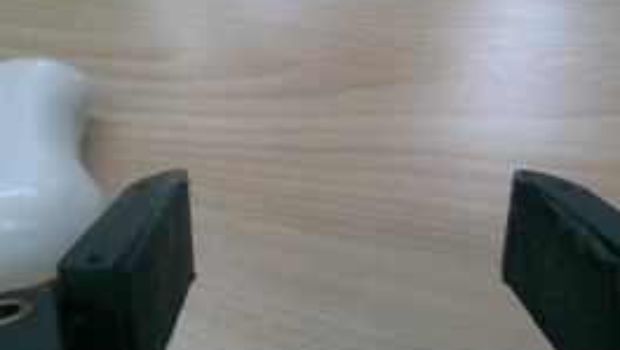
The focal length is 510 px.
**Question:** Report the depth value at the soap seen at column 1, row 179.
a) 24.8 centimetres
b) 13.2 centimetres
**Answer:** b

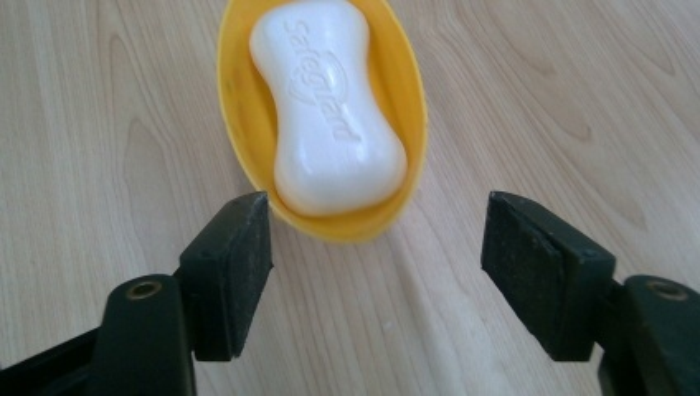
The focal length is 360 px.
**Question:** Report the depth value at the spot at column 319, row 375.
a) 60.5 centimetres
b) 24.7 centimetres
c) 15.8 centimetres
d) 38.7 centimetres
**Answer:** c

